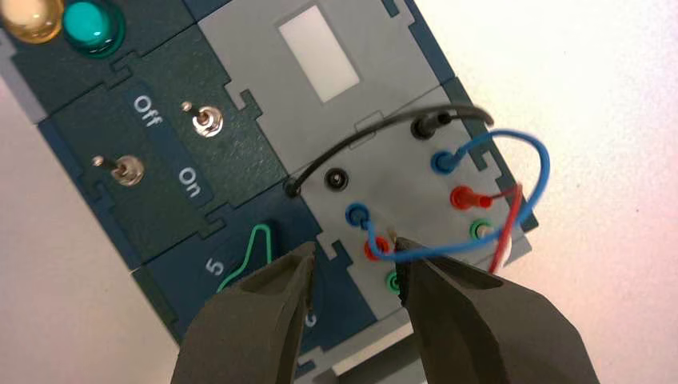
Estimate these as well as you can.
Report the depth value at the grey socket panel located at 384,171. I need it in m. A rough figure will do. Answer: 0.19m
